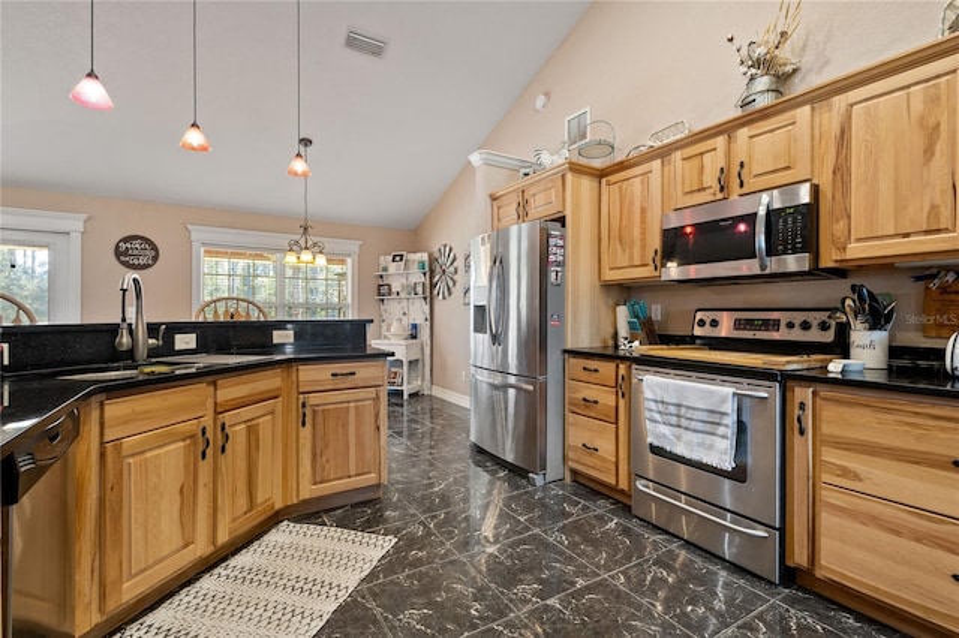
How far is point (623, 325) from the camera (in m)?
3.236
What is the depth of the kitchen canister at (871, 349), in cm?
191.2
